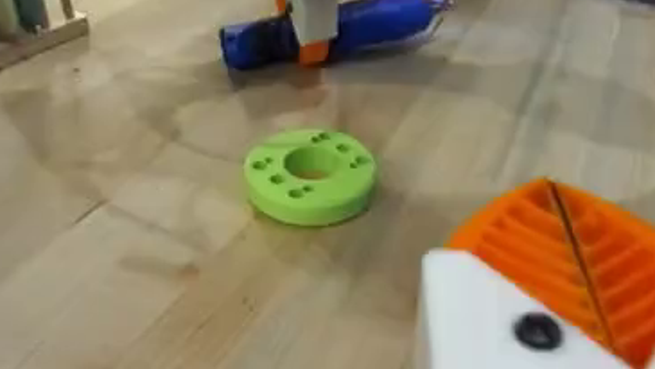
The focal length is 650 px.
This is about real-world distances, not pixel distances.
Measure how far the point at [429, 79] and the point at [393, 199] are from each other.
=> I get 17.9 centimetres.
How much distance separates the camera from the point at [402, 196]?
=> 44.9 centimetres from the camera.
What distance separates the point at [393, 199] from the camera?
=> That's 44.5 centimetres.
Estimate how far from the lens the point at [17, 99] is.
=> About 53.4 centimetres from the camera.
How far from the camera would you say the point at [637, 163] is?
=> I'd say 48.7 centimetres.
